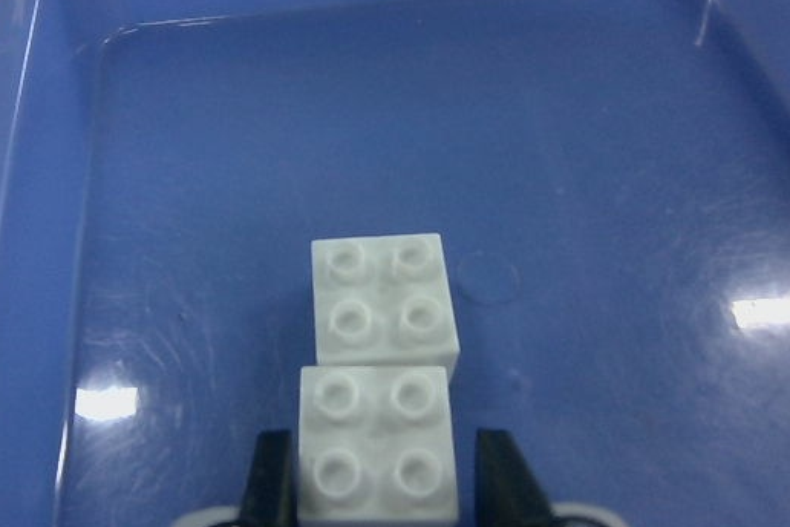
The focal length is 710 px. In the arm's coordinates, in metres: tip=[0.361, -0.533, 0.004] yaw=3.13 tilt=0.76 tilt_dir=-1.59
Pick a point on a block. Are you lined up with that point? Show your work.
Block: at (377, 434)
Where the gripper would land if lowered straight down: (383, 472)
Gap right in the image ≈ -0.002 m
Gap up in the image ≈ 0.002 m
Image right, in the arm's axes = (cos(yaw), sin(yaw)) = (cos(3.13), sin(3.13)) = (-1.000, 0.012)
Image up, in the arm's axes = (-sin(yaw), cos(yaw)) = (-0.012, -1.000)
Move = gap right * image right + gap up * image up = -0.002 * (-1.000, 0.012) + 0.002 * (-0.012, -1.000) = (0.002, -0.002) m
Goal = tip + move = (0.361, -0.533) + (0.002, -0.002) = (0.363, -0.535) m
Length of the move = sqrt(0.002^2 + (-0.002)^2) = 0.003 m
Lined up (within 0.02 m)? 0.003 < 0.02, so yes
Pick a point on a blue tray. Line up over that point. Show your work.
Blue tray: at (558, 74)
Where the gripper would land if lowered straight down: (383, 472)
Gap right in the image ≈ 0.065 m
Gap up in the image ≈ 0.128 m
Image right, in the arm's axes = (cos(yaw), sin(yaw)) = (cos(3.13), sin(3.13)) = (-1.000, 0.012)
Image up, in the arm's axes = (-sin(yaw), cos(yaw)) = (-0.012, -1.000)
Move = gap right * image right + gap up * image up = 0.065 * (-1.000, 0.012) + 0.128 * (-0.012, -1.000) = (-0.067, -0.127) m
Goal = tip + move = (0.361, -0.533) + (-0.067, -0.127) = (0.294, -0.660) m
Length of the move = sqrt((-0.067)^2 + (-0.127)^2) = 0.144 m
Lined up to begin with (within 0.02 m)? 0.144 >= 0.02, so no
